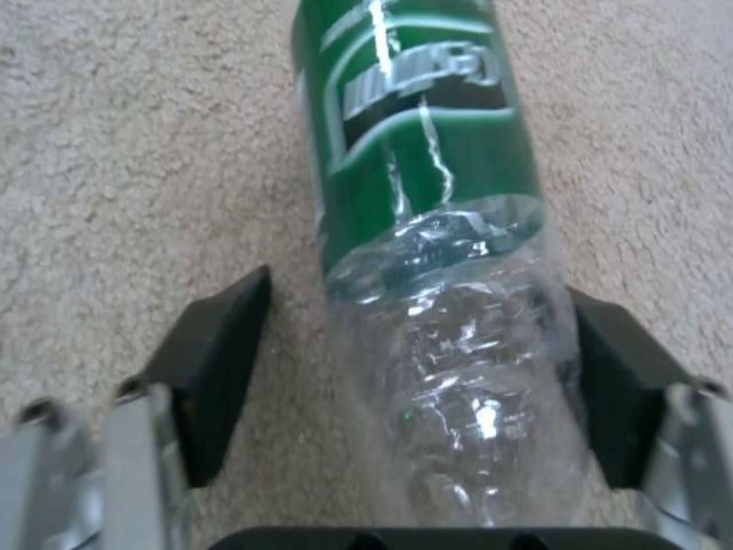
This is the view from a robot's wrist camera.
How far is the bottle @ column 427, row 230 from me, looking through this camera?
about 0.094 metres

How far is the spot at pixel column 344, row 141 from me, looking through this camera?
about 0.100 metres

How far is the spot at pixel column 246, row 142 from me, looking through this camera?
about 0.142 metres

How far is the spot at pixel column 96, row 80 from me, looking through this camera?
about 0.138 metres

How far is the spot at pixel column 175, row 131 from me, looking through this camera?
about 0.139 metres

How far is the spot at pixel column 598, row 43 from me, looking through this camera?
about 0.164 metres

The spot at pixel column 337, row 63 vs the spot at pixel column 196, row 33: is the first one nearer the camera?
yep

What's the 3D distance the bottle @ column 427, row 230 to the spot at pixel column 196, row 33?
about 0.118 metres

